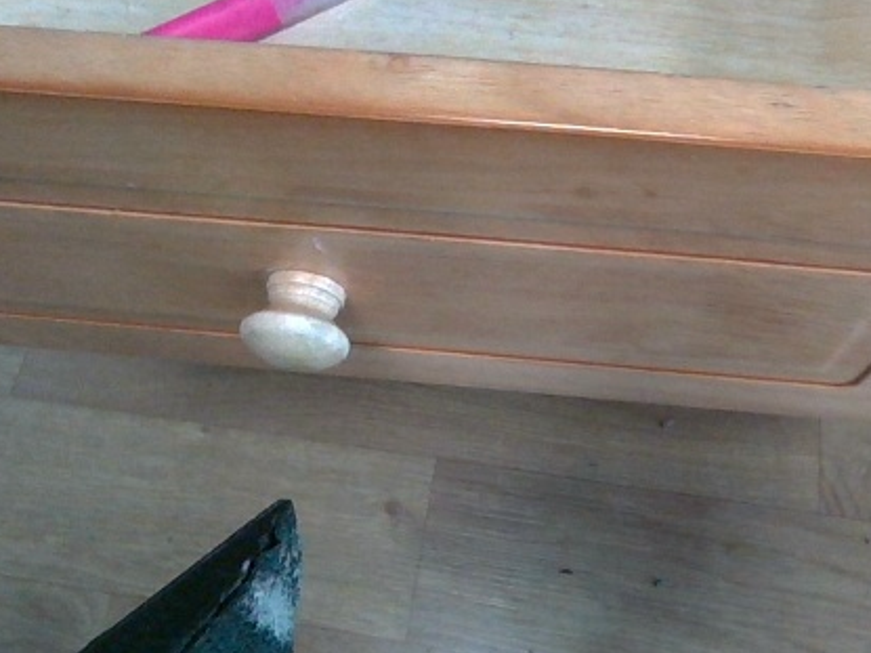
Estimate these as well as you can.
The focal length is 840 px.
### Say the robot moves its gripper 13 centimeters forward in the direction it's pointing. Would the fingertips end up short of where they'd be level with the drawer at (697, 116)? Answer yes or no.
No.

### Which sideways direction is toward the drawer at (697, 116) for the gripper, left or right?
Right.

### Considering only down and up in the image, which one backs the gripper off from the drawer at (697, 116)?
Down.

